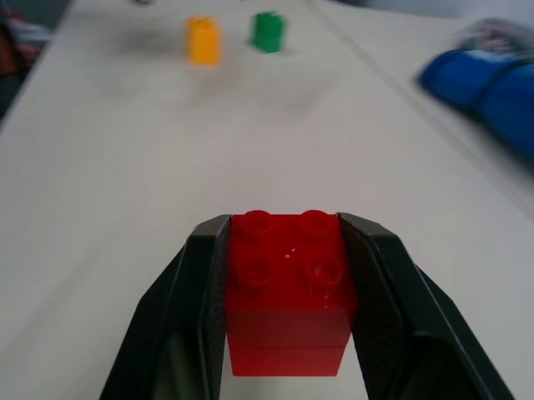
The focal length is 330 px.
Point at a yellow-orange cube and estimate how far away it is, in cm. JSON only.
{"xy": [204, 40], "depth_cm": 33.4}
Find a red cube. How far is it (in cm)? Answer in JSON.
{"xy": [287, 292], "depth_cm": 7.6}
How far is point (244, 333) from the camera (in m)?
0.08
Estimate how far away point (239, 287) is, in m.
0.08
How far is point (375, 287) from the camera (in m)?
0.07
